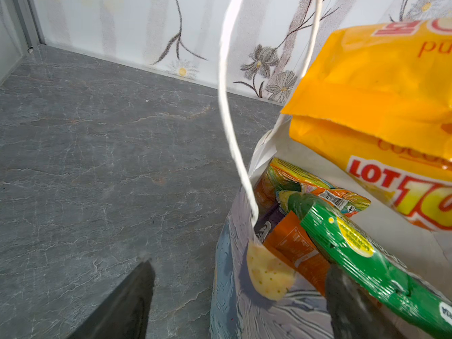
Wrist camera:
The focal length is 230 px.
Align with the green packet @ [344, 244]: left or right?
right
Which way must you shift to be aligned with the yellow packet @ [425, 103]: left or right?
right
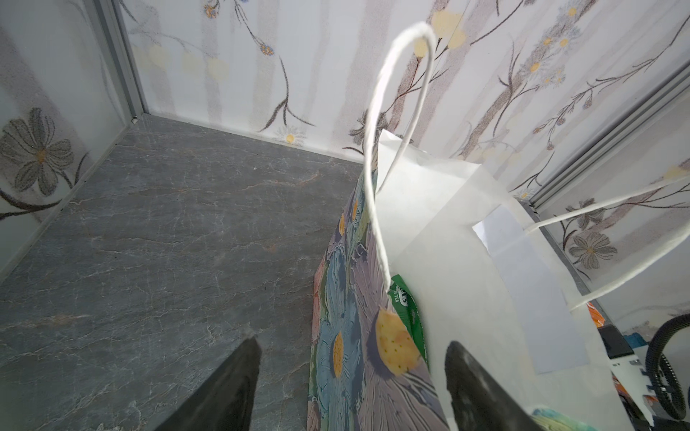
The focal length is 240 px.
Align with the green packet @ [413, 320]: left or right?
right
